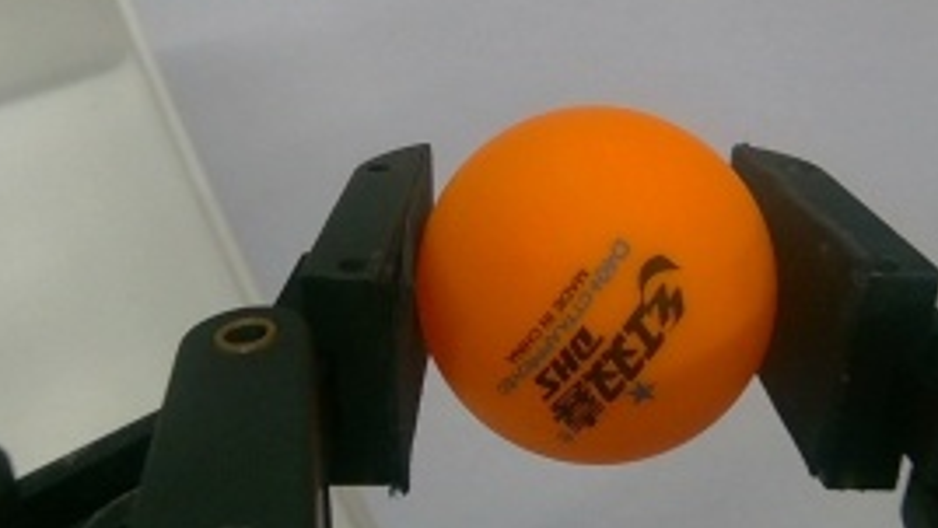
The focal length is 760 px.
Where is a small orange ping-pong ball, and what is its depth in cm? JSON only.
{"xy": [600, 270], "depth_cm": 8.0}
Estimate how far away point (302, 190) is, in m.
0.268
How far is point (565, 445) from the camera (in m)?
0.084
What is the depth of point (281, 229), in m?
0.261
